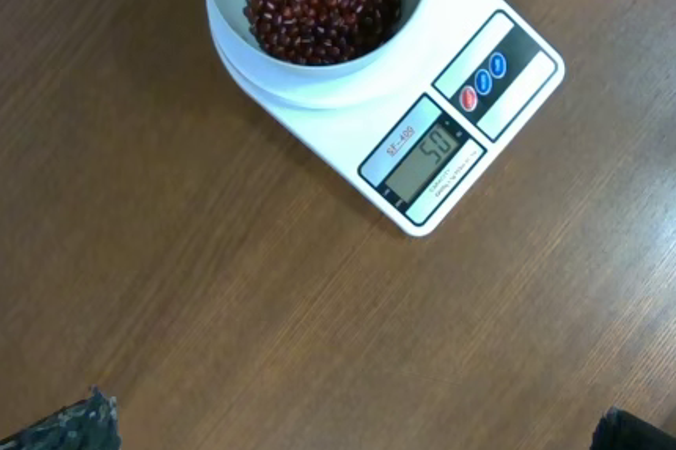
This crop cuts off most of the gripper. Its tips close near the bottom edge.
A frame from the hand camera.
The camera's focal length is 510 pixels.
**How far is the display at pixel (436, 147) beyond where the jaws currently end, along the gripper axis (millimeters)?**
approx. 254 millimeters

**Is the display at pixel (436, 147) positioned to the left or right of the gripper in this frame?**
right

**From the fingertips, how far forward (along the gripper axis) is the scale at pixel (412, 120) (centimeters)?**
approx. 26.0 centimeters

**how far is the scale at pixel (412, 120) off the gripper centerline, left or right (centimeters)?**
right: 3.2 centimeters

